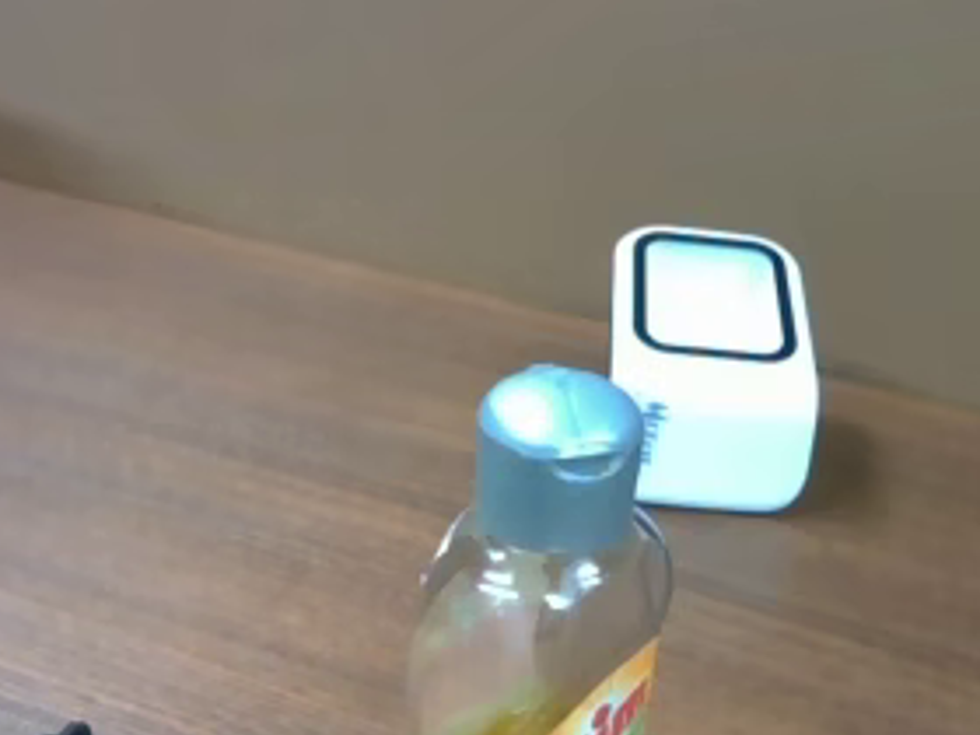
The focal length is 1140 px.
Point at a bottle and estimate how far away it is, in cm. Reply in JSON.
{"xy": [551, 568], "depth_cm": 21.0}
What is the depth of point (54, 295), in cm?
60.8
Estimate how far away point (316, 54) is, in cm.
65.4
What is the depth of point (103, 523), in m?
0.431
